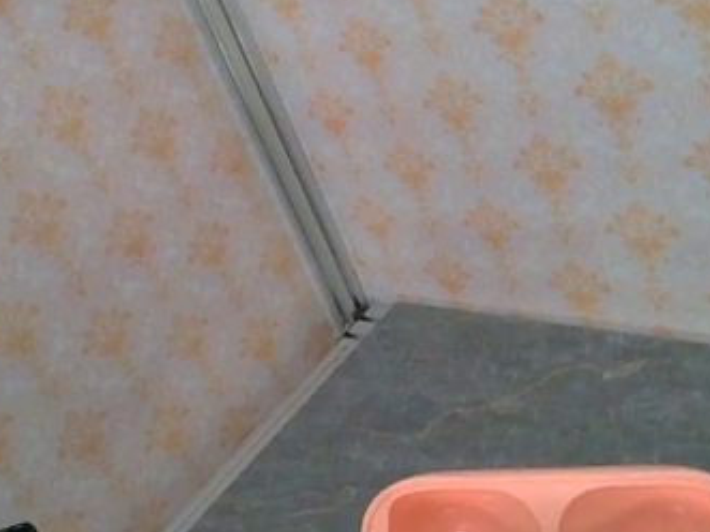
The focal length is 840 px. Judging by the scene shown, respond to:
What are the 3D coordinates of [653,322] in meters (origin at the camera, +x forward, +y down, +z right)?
(0.741, 0.049, 0.254)

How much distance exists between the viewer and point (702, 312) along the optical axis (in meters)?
0.702

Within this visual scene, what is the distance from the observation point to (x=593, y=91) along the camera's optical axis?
64.4cm

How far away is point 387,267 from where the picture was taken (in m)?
0.915

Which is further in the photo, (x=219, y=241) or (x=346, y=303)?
(x=346, y=303)

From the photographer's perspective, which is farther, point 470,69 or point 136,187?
point 136,187

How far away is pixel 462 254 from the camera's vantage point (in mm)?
833

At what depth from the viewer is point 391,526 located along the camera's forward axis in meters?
0.140

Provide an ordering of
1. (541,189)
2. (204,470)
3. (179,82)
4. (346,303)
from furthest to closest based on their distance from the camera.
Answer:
(346,303)
(204,470)
(179,82)
(541,189)

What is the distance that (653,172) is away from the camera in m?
0.656

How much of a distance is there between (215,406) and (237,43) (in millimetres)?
367

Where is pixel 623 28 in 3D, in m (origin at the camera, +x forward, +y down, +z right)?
(0.602, -0.165, 0.185)

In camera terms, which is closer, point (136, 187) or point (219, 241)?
point (136, 187)

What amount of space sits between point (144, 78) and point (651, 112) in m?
0.437

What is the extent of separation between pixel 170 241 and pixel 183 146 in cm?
9.3

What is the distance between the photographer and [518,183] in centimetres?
74.0

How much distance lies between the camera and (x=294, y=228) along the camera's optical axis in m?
0.918

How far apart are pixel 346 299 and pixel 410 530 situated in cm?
82.0

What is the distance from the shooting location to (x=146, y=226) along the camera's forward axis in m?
0.783

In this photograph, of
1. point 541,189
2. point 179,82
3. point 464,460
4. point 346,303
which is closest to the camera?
point 464,460

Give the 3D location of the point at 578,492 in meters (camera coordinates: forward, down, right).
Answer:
(0.132, 0.035, 0.034)

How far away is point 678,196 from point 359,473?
338 mm

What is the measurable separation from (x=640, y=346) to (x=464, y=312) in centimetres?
18.8
